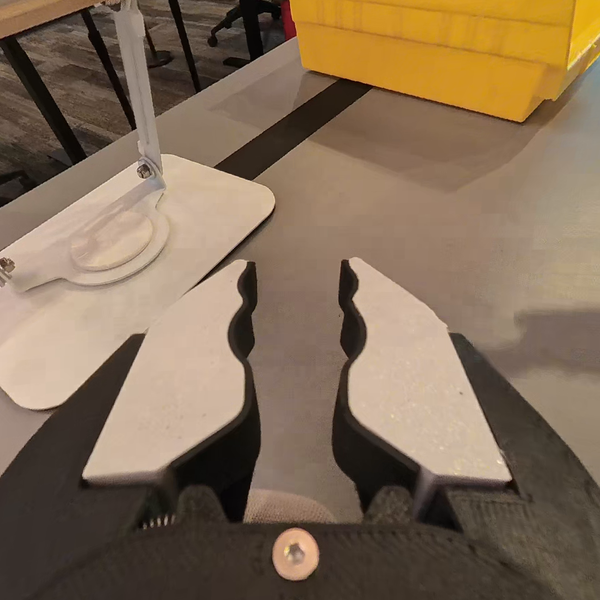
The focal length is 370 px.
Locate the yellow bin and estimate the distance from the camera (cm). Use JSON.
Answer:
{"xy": [445, 14], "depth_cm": 30.9}

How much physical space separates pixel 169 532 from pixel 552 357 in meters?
0.213

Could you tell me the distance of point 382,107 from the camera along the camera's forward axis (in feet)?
1.258

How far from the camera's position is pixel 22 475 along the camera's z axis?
0.204ft

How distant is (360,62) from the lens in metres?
0.397

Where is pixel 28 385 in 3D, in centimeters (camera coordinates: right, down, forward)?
(-15.9, 5.0, 21.9)

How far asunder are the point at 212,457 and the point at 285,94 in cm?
44.6

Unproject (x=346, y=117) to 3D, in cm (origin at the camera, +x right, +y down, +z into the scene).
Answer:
(4.8, -18.7, 37.9)

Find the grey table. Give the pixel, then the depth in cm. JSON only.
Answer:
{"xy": [478, 236], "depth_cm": 25.9}

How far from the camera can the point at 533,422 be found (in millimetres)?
71

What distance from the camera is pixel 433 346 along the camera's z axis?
3.51 inches

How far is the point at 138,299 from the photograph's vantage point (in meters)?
0.251

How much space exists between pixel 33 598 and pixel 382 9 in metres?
0.437

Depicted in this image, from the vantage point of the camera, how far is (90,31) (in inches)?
45.71

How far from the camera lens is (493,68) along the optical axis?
0.316 m
